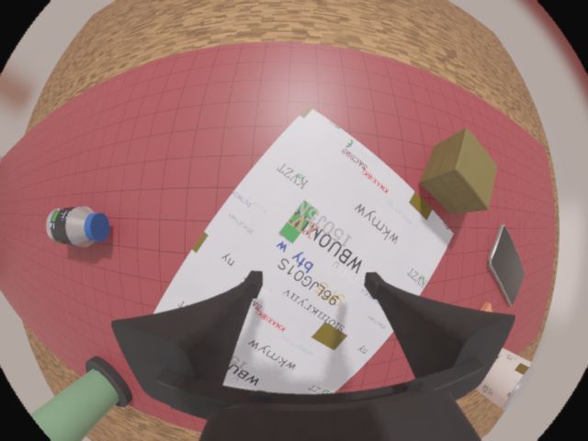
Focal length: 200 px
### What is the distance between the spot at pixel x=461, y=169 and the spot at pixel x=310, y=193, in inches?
5.4

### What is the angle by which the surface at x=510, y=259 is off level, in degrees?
0

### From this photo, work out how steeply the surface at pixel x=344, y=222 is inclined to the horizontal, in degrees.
0

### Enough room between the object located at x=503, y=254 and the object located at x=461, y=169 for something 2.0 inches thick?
yes

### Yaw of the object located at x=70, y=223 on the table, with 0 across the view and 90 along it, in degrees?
0

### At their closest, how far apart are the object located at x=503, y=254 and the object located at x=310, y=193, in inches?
3.5

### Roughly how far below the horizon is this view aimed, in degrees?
86

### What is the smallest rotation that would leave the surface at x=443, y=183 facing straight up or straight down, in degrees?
90

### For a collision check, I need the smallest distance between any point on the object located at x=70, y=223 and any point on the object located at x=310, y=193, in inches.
3.5

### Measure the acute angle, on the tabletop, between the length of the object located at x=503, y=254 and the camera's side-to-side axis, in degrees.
39

